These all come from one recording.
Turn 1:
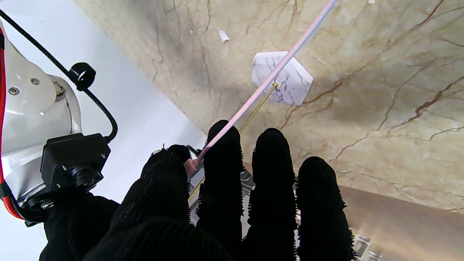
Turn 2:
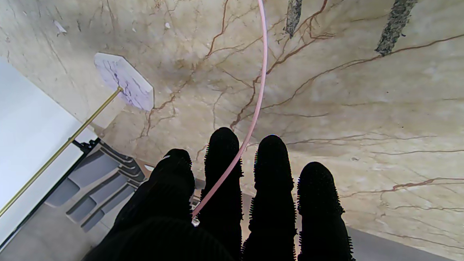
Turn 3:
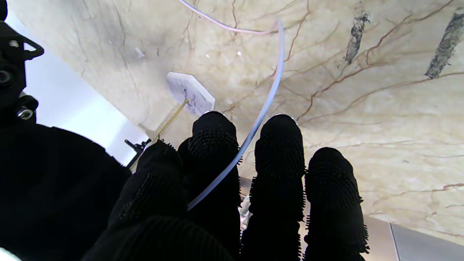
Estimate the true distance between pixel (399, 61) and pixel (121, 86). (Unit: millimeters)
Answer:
542
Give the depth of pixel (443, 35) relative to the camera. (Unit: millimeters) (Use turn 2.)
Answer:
121
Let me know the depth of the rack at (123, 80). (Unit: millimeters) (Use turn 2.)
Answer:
291
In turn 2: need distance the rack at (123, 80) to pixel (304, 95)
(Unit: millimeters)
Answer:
232
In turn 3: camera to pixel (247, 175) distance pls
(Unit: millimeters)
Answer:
583
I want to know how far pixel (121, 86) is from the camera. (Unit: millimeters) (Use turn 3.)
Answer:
539
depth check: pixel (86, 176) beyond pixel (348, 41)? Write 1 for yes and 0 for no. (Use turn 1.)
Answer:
0
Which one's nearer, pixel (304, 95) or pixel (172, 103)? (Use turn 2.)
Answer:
pixel (304, 95)
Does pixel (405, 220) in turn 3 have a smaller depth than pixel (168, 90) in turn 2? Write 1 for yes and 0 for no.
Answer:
0
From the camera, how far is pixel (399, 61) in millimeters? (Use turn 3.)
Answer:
177
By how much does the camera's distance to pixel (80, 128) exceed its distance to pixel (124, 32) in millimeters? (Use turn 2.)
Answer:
36
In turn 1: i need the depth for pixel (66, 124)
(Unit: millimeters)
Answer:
207
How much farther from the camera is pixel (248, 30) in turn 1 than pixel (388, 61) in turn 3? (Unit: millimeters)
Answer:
135
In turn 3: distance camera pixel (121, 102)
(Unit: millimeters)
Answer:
660
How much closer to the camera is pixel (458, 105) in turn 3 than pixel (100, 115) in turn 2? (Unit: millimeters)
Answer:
351
